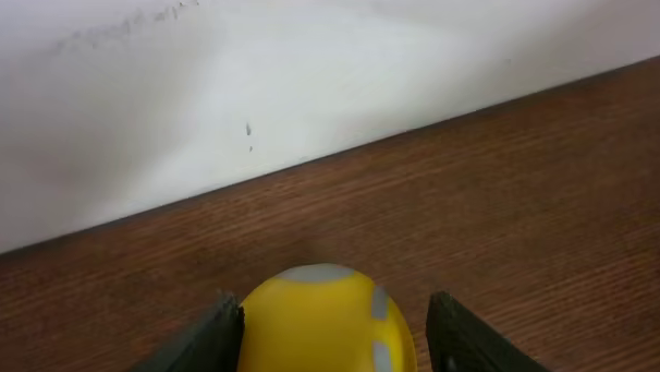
Depth of the white wall at x=259, y=87 from the viewer? Answer: 132 mm
What is the distance between the camera and the yellow ball at x=321, y=310? Answer: 77 mm
Looking at this photo, what's the depth of the surface at x=147, y=129? Answer: 132 mm
Depth-wise, the surface at x=38, y=252 or the surface at x=606, y=300: which comes first? Answer: The surface at x=606, y=300
Depth of the surface at x=392, y=104 from the viewer? Answer: 162 mm
